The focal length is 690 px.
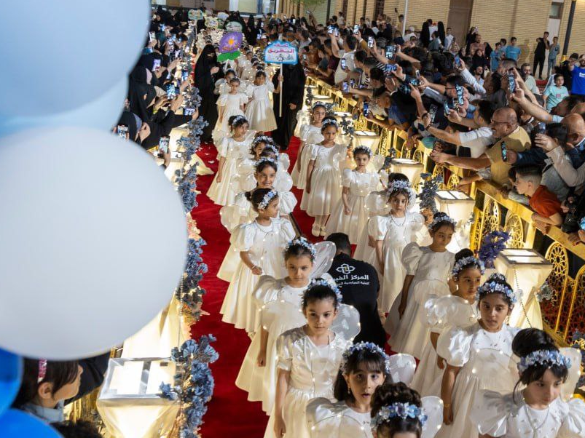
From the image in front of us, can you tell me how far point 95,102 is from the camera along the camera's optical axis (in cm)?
188

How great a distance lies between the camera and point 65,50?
141 centimetres

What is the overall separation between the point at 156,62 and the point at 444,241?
6615 millimetres

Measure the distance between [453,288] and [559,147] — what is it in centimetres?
173

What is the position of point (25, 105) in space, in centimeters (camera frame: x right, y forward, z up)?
(-55, 147, 24)

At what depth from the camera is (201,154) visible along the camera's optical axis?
43.9 feet

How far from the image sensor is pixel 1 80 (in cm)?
143

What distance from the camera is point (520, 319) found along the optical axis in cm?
553

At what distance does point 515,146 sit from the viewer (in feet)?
21.4

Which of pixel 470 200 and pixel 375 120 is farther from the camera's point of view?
pixel 375 120

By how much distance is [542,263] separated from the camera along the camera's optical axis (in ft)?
18.0

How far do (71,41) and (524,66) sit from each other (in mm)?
16832

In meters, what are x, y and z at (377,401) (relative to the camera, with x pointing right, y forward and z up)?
(0.40, 3.29, -0.87)

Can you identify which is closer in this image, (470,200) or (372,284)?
(372,284)

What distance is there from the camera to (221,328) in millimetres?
6661

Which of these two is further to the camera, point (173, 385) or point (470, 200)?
point (470, 200)

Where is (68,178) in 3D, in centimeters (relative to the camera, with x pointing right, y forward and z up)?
(-45, 144, 8)

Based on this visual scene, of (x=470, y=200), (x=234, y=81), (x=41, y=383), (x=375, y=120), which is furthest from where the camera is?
(x=234, y=81)

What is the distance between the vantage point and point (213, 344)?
6416 millimetres

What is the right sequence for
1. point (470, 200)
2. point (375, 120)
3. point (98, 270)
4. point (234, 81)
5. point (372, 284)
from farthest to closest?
point (234, 81) > point (375, 120) > point (470, 200) > point (372, 284) > point (98, 270)

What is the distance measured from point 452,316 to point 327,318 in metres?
1.07

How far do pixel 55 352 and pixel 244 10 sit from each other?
2549 inches

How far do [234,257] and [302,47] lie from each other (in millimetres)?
15032
